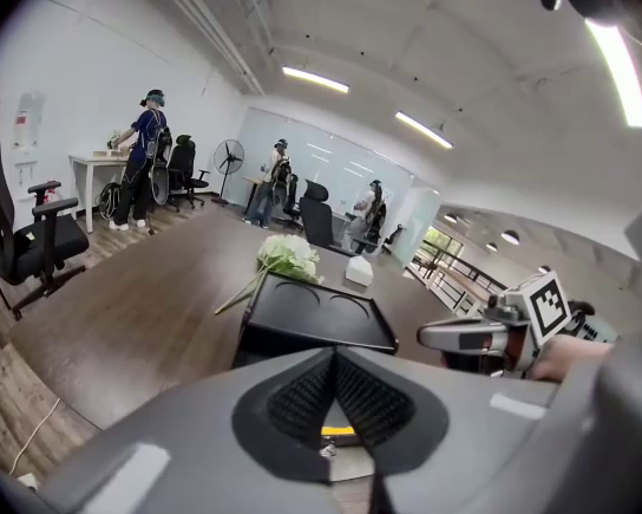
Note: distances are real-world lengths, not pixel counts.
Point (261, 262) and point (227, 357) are 0.31 m apart.
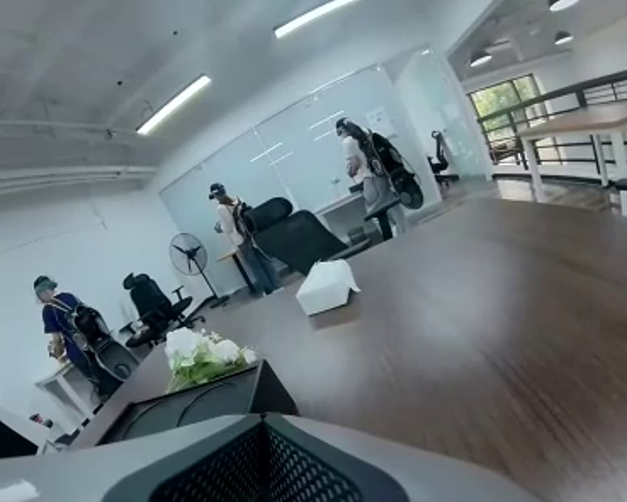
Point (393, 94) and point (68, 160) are 4.67 m apart.
